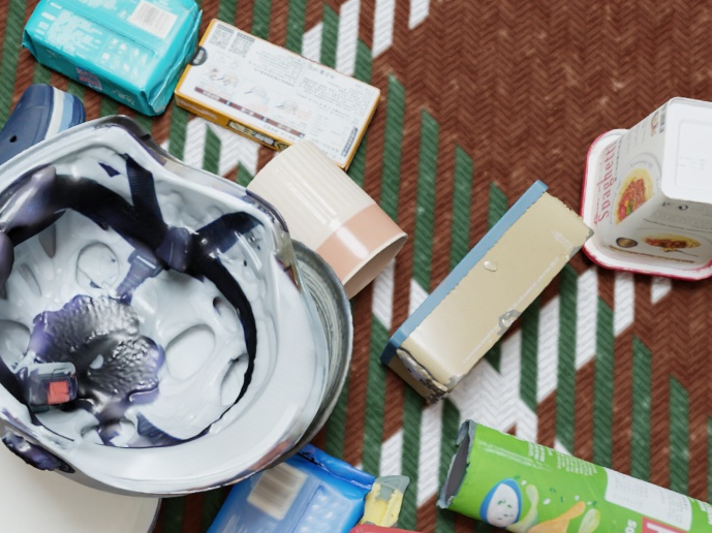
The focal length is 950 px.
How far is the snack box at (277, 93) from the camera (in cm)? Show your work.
Opposite edges: (192, 60), (364, 134)
Real span ≈ 15.2 cm
Span in the image = √((364 - 192)² + (134 - 60)²) = 187 px
Depth = focal length × real span / span in the image = 950 × 15.2 / 187 = 77.2 cm
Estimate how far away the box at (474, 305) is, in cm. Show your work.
Opposite edges: (567, 206), (404, 381)
Real span ≈ 18.0 cm
Span in the image = √((567 - 404)² + (381 - 206)²) = 239 px
Depth = focal length × real span / span in the image = 950 × 18.0 / 239 = 71.5 cm
